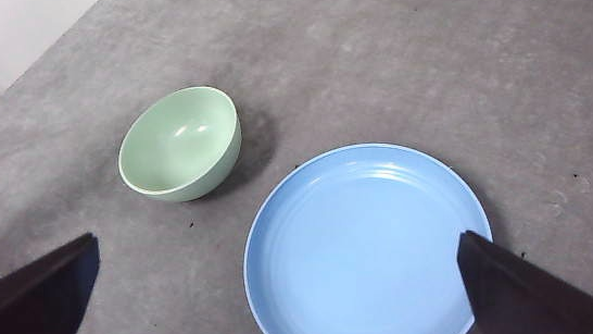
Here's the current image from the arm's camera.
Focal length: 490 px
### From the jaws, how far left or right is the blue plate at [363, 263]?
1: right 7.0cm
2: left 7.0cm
1

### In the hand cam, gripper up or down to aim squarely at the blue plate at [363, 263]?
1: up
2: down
2

